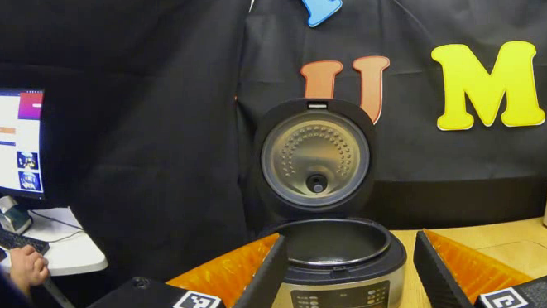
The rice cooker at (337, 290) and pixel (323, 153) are 0.271 meters apart.
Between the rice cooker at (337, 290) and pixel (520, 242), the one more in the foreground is the rice cooker at (337, 290).
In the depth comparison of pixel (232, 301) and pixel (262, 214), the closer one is pixel (232, 301).
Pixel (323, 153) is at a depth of 0.459 meters.
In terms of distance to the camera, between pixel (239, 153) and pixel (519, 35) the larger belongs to pixel (239, 153).
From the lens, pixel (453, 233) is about 0.577 meters away.
